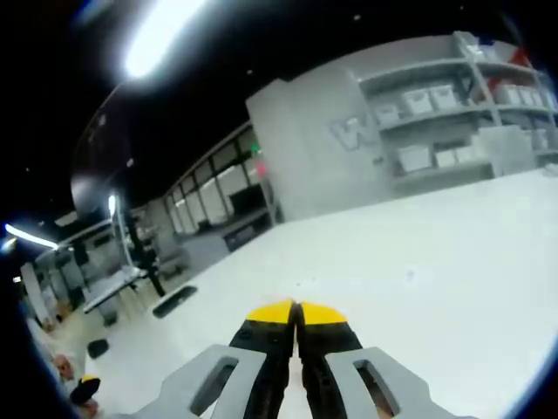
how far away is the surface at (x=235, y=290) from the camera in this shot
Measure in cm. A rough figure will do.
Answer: ~45 centimeters
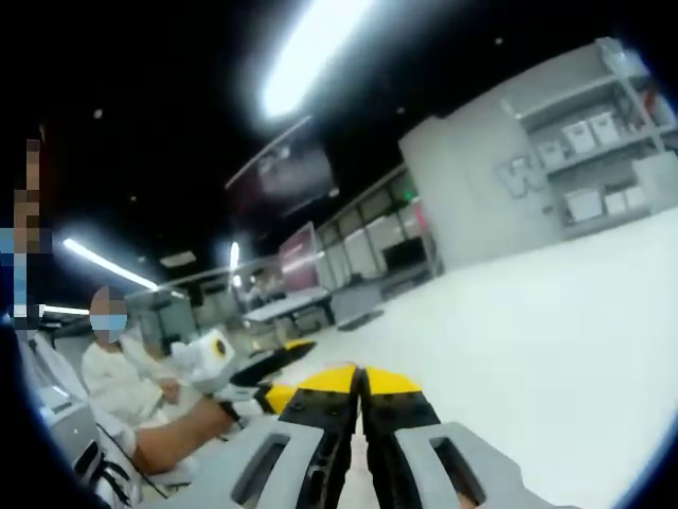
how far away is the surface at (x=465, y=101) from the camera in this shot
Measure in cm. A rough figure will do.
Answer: ~213 centimeters
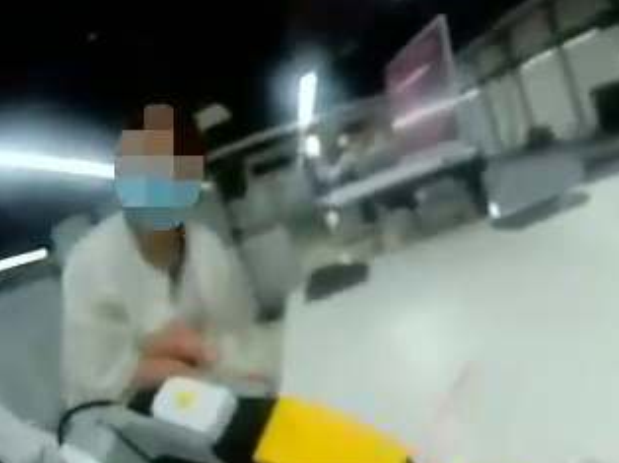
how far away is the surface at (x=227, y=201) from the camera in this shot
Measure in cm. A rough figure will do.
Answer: ~416 centimeters
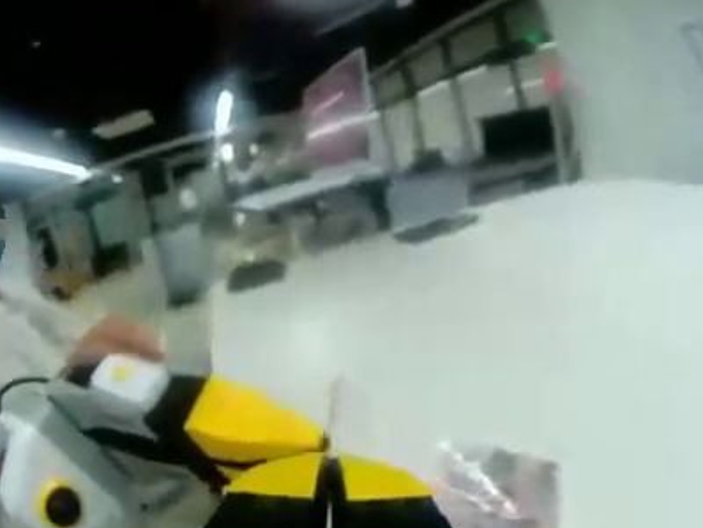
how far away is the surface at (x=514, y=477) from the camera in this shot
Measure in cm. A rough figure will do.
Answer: ~14 centimeters
